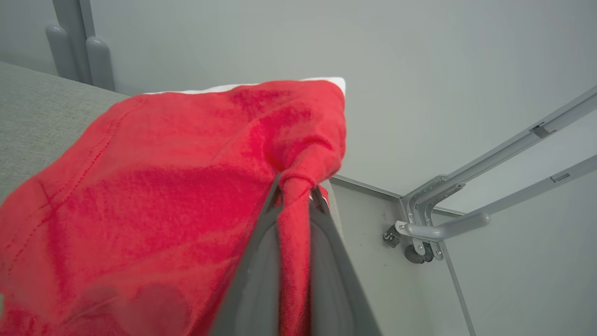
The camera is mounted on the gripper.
quick q: pixel (x=79, y=52) farther from cam than pixel (x=465, y=68)?
Nope
Which is nearest the camera out of pixel (x=393, y=45) and pixel (x=487, y=150)?
Pixel (x=393, y=45)
Looking at this photo, what's the depth of pixel (x=409, y=27)?
45.0 centimetres
Let me know the depth of pixel (x=485, y=41).
47.6 centimetres
Let me know the depth of pixel (x=536, y=52).
49.5 centimetres
need distance pixel (x=393, y=45) to pixel (x=409, y=27)
4.1 centimetres
Give the 3D distance separating pixel (x=487, y=150) and pixel (x=465, y=68).
41.0 centimetres
I'm wondering how far pixel (x=536, y=52) is from pixel (x=79, y=52).
99.4 centimetres
